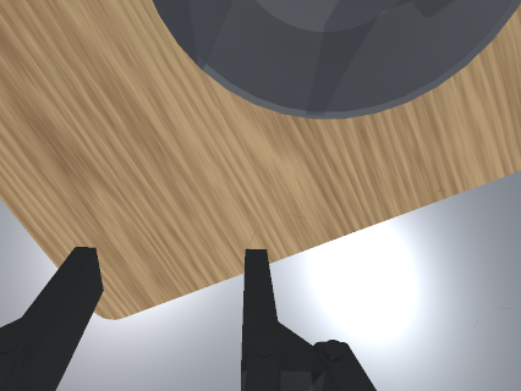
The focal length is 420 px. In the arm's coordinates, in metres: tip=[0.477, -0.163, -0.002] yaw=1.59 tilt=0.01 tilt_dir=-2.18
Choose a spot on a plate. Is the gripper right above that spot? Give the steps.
Plate: pixel (319, 20)
Spot straight below the gripper: (203, 163)
Offset right in the image ≈ 0.051 m
Offset up in the image ≈ 0.067 m
Image right, in the arm's axes = (cos(yaw), sin(yaw)) = (cos(1.59), sin(1.59)) = (-0.019, 1.000)
Image up, in the arm's axes = (-sin(yaw), cos(yaw)) = (-1.000, -0.019)
Move = offset right × image right + offset up × image up = 0.051 × (-0.019, 1.000) + 0.067 × (-1.000, -0.019) = (-0.068, 0.050) m
Target = tip + move = (0.477, -0.163) + (-0.068, 0.050) = (0.409, -0.113) m
Length of the move = √((-0.068)² + 0.050²) = 0.084 m
Lined up (within 0.02 m)? 0.084 ≥ 0.02, so no
